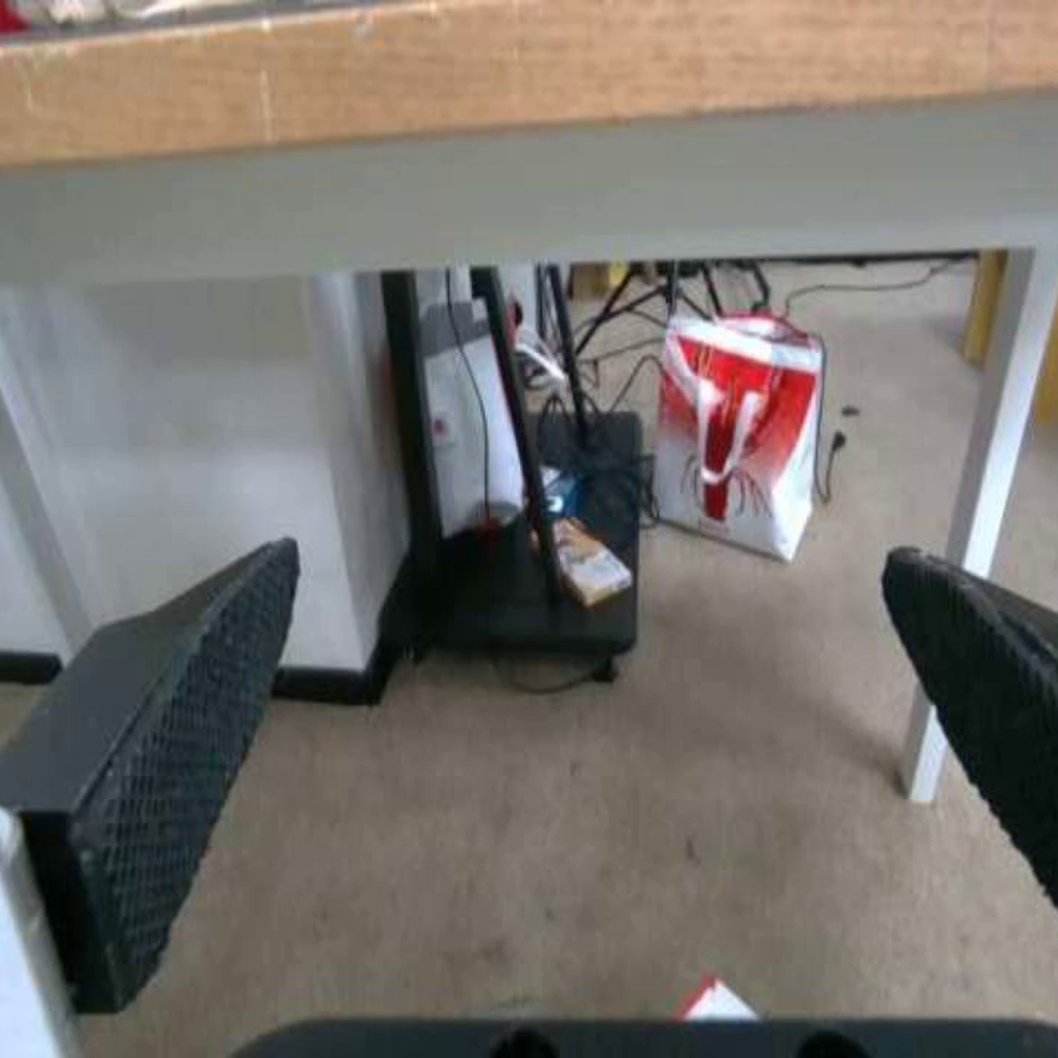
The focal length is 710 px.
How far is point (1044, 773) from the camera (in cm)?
8.6
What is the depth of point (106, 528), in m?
1.074
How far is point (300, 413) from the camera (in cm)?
95.0
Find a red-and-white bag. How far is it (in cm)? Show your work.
Pixel: (739, 434)
Edge pixels: (657, 429), (821, 441)
Span in the image = sqrt((821 - 657)^2 + (441 - 429)^2) = 164 px
Actual span: about 29.7 cm
Distance from the camera = focal length * actual span / span in the image = 710 * 29.7 / 164 = 128.6 cm
